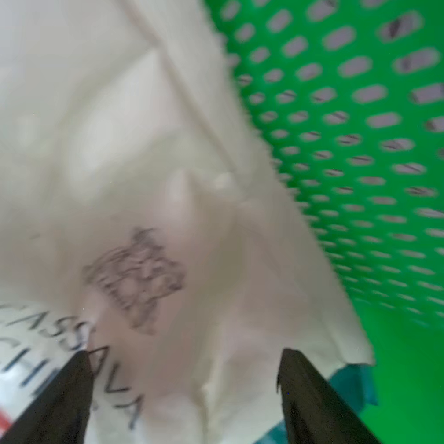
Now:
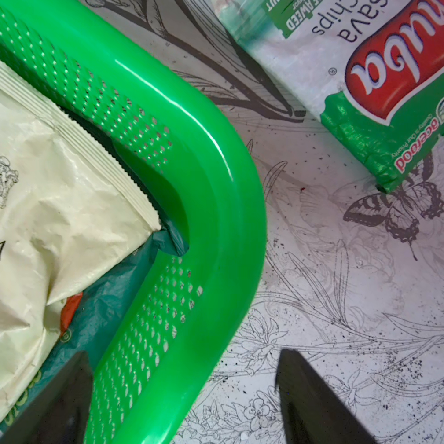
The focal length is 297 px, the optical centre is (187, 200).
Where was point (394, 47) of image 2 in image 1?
out of view
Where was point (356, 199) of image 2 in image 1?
out of view
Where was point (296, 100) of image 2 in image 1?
out of view
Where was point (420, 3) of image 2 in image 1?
out of view
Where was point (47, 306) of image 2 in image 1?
out of view
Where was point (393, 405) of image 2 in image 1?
out of view
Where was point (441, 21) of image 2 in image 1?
out of view
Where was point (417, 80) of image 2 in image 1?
out of view
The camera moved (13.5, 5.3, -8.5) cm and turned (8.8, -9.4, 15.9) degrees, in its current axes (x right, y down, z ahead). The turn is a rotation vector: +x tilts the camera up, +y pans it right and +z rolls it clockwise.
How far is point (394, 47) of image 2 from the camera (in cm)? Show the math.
In image 1: out of view, so can't triangulate
Estimated depth: about 21.2 cm
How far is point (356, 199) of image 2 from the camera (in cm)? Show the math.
In image 1: out of view, so can't triangulate
Estimated depth: about 23.3 cm
